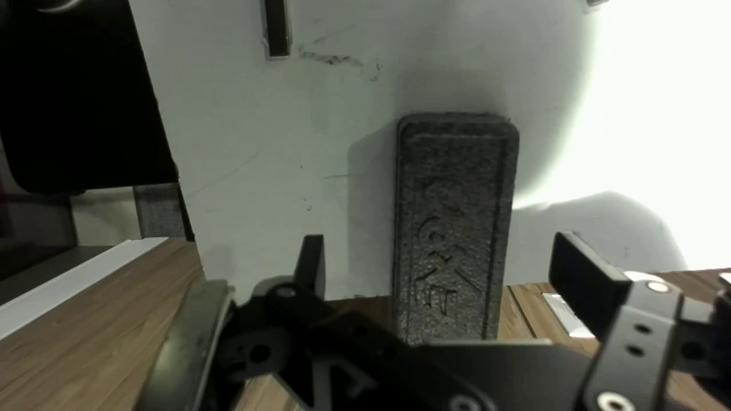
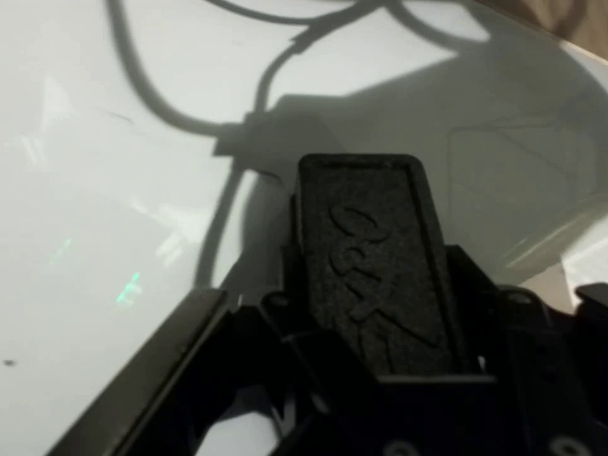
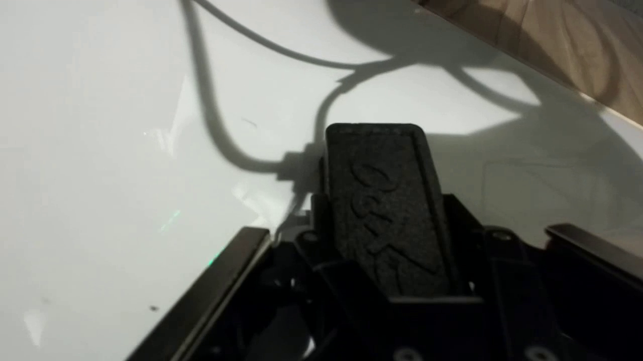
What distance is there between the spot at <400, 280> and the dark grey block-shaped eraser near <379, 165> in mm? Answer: ~53 mm
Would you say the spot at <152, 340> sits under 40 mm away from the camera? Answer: no
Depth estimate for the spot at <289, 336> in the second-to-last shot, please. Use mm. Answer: ~102 mm
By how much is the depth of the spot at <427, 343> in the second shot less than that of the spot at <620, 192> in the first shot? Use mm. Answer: 75 mm
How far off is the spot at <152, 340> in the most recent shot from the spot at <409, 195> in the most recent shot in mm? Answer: ~106 mm
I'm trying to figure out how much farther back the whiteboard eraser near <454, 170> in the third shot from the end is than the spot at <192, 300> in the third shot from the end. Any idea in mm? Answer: ~88 mm
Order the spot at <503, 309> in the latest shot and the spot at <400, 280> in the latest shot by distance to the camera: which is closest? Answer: the spot at <503, 309> in the latest shot
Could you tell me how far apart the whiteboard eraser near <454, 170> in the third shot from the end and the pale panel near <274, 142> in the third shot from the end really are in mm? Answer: ~92 mm
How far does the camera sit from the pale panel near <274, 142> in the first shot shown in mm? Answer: ~215 mm
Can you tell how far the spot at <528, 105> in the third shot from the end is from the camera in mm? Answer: ~197 mm
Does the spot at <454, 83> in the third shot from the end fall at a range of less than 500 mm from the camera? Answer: yes
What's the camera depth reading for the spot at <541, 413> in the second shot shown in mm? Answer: ~79 mm
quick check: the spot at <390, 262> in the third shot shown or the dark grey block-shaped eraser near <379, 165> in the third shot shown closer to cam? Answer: the spot at <390, 262> in the third shot shown
